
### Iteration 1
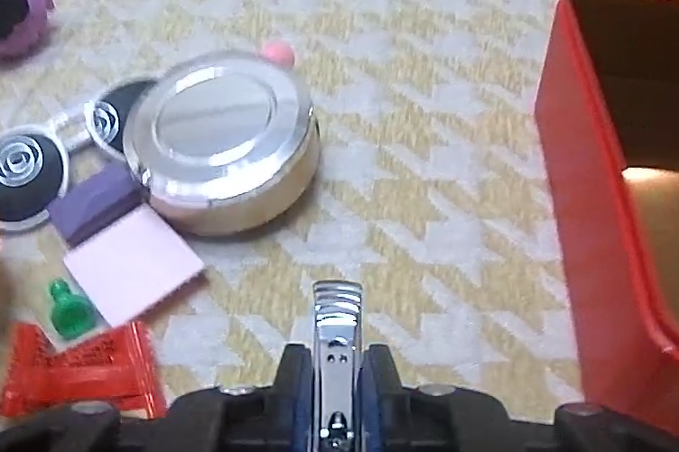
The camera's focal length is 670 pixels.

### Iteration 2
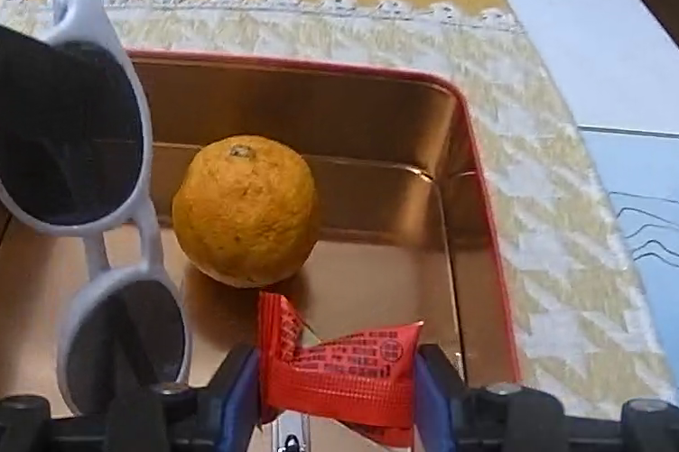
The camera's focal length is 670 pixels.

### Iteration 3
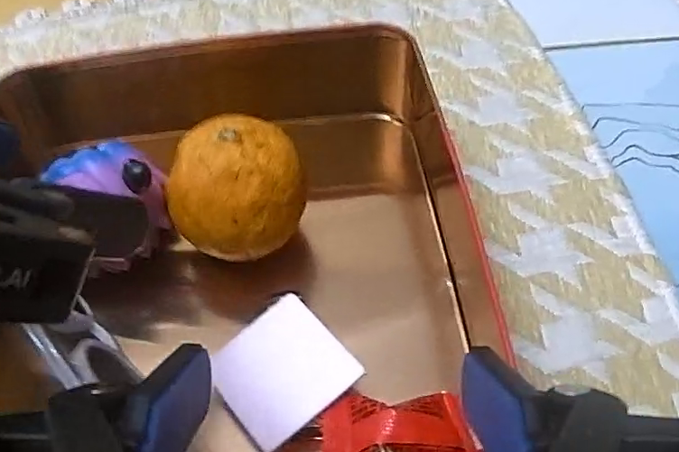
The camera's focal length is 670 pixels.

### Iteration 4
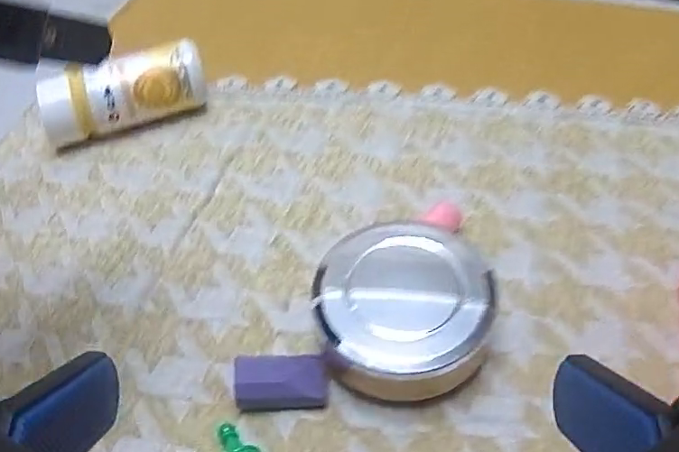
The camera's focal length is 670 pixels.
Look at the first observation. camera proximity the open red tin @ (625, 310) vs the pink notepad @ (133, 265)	open red tin
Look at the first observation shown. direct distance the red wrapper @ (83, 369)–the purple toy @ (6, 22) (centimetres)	21.5
